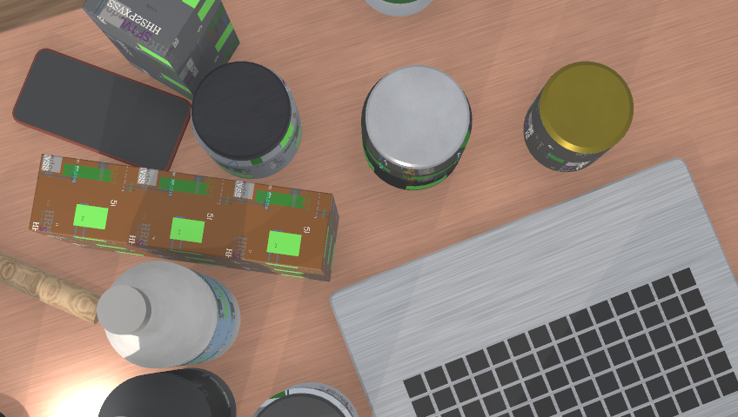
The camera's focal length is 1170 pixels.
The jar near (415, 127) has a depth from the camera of 901 mm.
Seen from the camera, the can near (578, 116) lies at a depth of 911 mm.
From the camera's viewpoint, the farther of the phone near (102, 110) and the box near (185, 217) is the phone.
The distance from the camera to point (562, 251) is 997 mm.
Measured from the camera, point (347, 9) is 1035 mm away.
